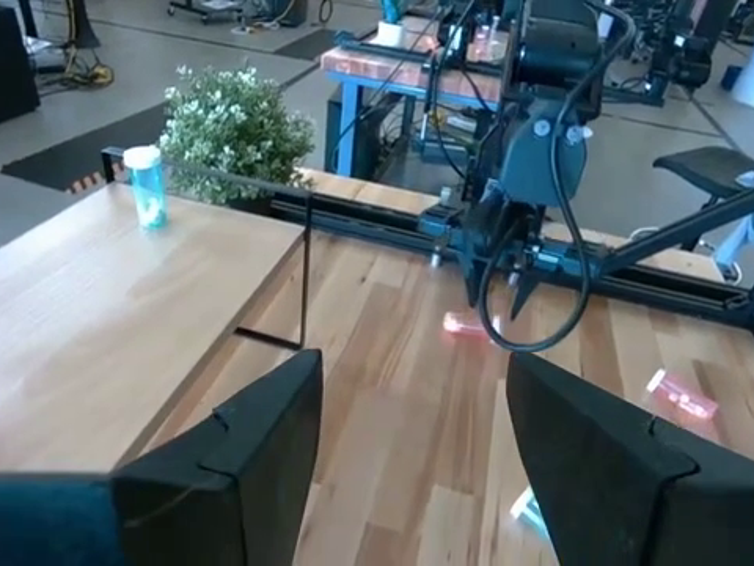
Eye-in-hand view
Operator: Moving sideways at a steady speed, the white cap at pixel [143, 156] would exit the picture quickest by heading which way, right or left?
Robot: left
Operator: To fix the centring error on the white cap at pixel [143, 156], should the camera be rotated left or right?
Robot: left
